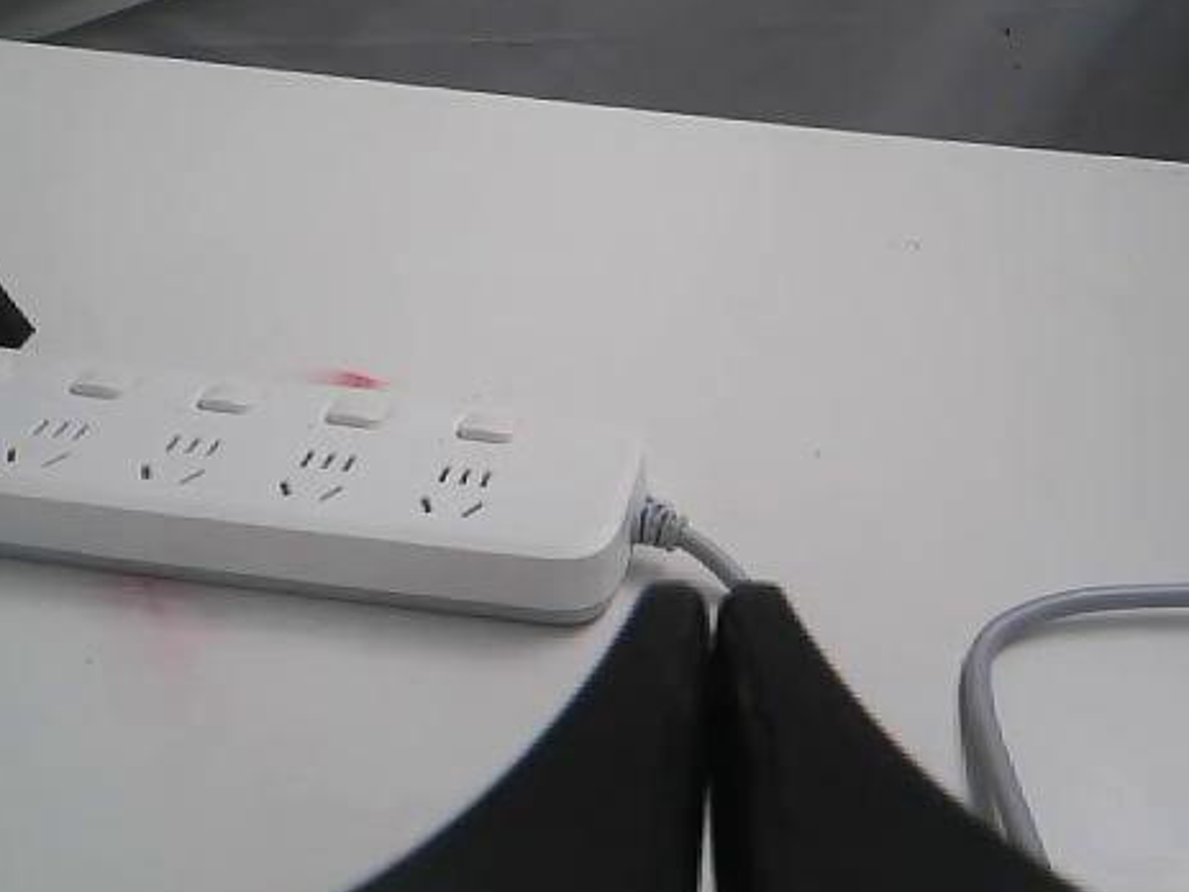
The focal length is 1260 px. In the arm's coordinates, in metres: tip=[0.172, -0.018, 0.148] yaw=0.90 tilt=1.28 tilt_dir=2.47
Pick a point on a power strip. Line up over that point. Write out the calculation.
Power strip: at (329, 490)
Where the gripper would land: below the image
Gap right in the image ~ -0.105 m
Gap up in the image ~ 0.208 m
Image right, in the arm's axes = (cos(yaw), sin(yaw)) = (cos(0.90), sin(0.90)) = (0.622, 0.783)
Image up, in the arm's axes = (-sin(yaw), cos(yaw)) = (-0.783, 0.622)
Move = gap right * image right + gap up * image up = -0.105 * (0.622, 0.783) + 0.208 * (-0.783, 0.622) = (-0.228, 0.047) m
Target = tip + move = (0.172, -0.018) + (-0.228, 0.047) = (-0.056, 0.029) m
Length of the move = sqrt((-0.228)**2 + 0.047**2) = 0.233 m
Already lined up (within 0.02 m)? 0.233 >= 0.02, so no
